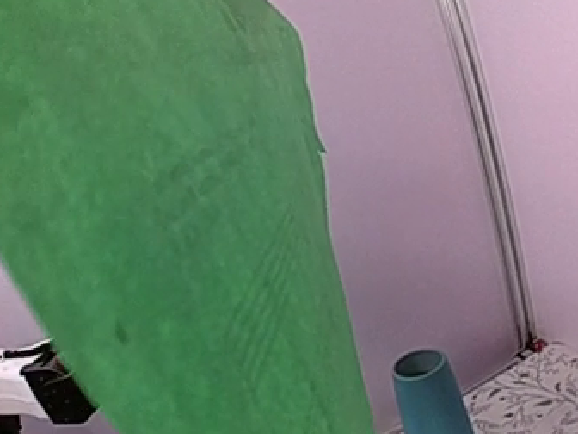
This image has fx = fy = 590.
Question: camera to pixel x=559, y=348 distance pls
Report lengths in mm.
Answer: 950 millimetres

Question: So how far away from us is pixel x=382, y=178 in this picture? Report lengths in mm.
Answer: 905 millimetres

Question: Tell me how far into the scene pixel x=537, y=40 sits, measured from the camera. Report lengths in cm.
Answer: 75.8 centimetres

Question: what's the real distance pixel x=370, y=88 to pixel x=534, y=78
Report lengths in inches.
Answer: 9.7 inches

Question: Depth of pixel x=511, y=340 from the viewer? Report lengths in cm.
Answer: 104.1 centimetres

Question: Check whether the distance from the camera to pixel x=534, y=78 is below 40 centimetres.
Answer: no

